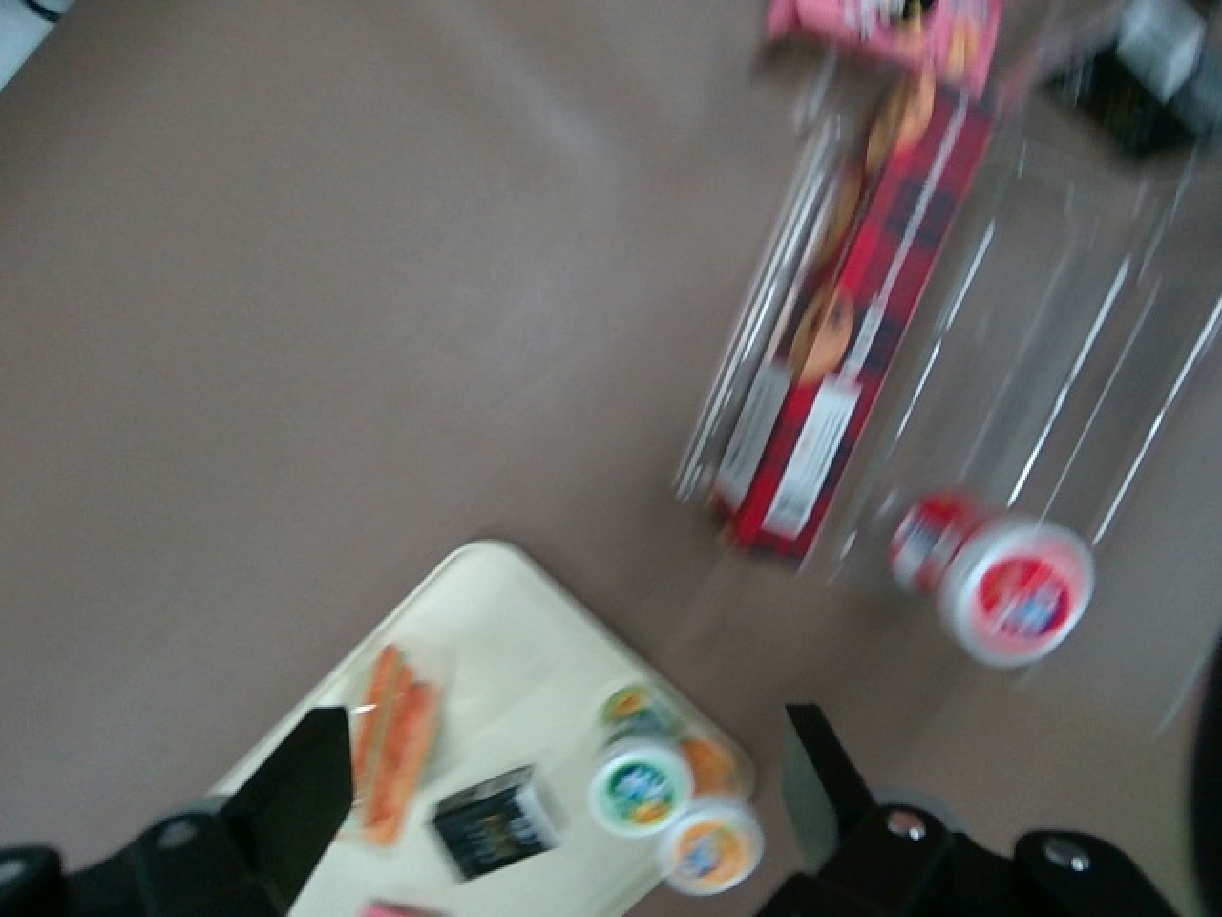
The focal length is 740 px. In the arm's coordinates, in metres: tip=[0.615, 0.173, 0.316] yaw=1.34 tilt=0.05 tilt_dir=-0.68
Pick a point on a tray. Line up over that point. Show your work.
Tray: pixel (501, 614)
Where the gripper would land: (617, 456)
Offset right in the picture ≈ -0.079 m
Offset up in the picture ≈ -0.104 m
Picture right, in the arm's axes = (cos(yaw), sin(yaw)) = (cos(1.34), sin(1.34)) = (0.229, 0.973)
Picture up, in the arm's axes = (-sin(yaw), cos(yaw)) = (-0.973, 0.229)
Move = offset right × picture right + offset up × picture up = -0.079 × (0.229, 0.973) + (-0.104) × (-0.973, 0.229) = (0.083, -0.101) m
Goal = tip + move = (0.615, 0.173) + (0.083, -0.101) = (0.698, 0.072) m
Distance to move = √(0.083² + (-0.101)²) = 0.131 m
Already lined up (within 0.02 m)? 0.131 ≥ 0.02, so no
